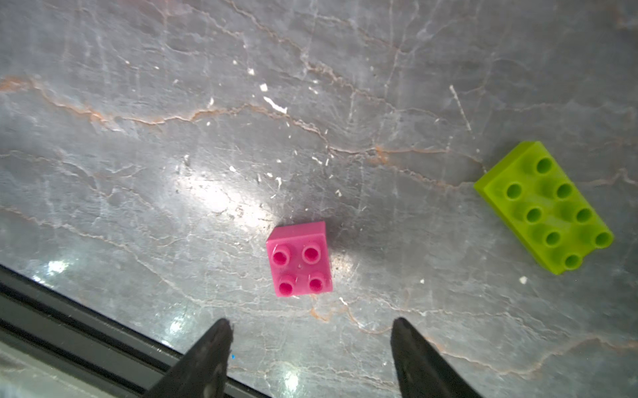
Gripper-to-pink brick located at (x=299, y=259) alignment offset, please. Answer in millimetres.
8 millimeters left, then 9 millimeters up
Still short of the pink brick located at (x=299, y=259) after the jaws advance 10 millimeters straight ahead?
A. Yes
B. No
A
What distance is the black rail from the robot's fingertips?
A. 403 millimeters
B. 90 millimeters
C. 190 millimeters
C
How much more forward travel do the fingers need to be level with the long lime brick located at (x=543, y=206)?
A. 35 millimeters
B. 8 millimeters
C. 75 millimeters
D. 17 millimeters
A
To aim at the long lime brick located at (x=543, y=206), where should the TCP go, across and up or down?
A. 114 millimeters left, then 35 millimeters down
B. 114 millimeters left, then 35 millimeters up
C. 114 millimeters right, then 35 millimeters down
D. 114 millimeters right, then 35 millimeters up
D
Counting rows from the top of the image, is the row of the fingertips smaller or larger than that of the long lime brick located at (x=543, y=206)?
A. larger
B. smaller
A
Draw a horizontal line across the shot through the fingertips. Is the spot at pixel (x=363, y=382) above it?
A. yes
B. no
B
